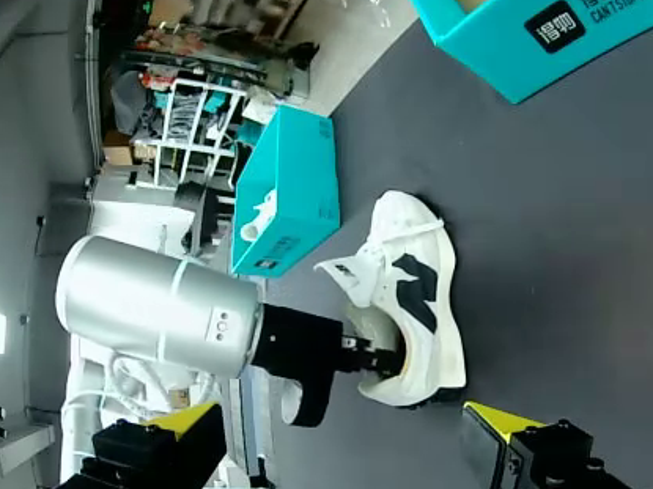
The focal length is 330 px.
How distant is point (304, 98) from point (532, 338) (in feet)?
11.27

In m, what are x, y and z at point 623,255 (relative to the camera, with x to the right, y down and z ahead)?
(0.263, -0.001, 0.206)

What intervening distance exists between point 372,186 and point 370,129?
12.5 cm

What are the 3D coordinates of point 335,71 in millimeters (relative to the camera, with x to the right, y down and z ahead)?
(68, -1629, 2798)

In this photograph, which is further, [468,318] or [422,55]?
[422,55]

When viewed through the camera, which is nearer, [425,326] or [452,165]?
[425,326]

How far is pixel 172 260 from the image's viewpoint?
276 millimetres

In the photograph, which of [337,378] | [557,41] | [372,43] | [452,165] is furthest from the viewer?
[372,43]

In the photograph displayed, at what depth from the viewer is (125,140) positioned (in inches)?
163.27

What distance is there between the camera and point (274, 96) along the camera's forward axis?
3269 mm

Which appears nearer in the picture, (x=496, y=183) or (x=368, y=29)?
(x=496, y=183)

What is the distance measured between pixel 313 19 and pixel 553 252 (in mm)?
4587

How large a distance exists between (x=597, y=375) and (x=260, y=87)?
11.644ft

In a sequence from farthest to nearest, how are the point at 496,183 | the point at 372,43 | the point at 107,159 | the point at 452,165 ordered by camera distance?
the point at 107,159
the point at 372,43
the point at 452,165
the point at 496,183

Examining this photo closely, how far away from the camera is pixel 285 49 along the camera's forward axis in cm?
343.3

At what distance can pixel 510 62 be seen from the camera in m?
0.27

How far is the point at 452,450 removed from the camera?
334mm

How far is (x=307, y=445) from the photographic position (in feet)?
2.22

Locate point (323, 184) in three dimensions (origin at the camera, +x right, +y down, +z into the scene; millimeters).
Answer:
(-7, -125, 684)

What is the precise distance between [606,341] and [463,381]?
179mm

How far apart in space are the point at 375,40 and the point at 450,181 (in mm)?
2436

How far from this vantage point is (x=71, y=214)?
4137mm

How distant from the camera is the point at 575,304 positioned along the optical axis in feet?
0.81
